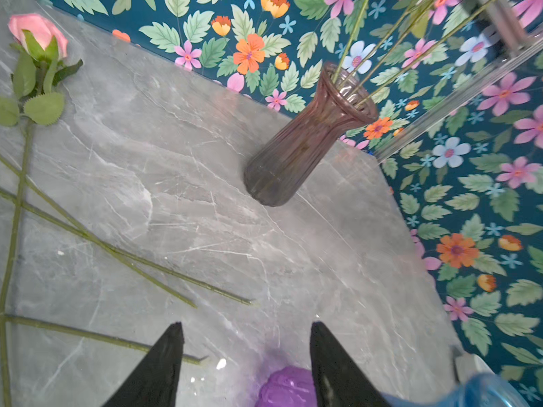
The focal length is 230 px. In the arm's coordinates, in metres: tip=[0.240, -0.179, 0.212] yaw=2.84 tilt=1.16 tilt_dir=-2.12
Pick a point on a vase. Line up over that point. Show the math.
Vase: pixel (278, 168)
Where the gripper would land: (153, 361)
Gap right in the picture: about 0.120 m
Gap up in the picture: about 0.248 m
Picture right, in the arm's axes = (cos(yaw), sin(yaw)) = (cos(2.84), sin(2.84)) = (-0.955, 0.297)
Picture up, in the arm's axes = (-sin(yaw), cos(yaw)) = (-0.297, -0.955)
Move = gap right * picture right + gap up * picture up = 0.120 * (-0.955, 0.297) + 0.248 * (-0.297, -0.955) = (-0.188, -0.201) m
New position = tip + move = (0.240, -0.179) + (-0.188, -0.201) = (0.052, -0.380) m
Distance to move = sqrt((-0.188)^2 + (-0.201)^2) = 0.275 m
Lined up before the move (within 0.02 m)? 0.275 >= 0.02, so no
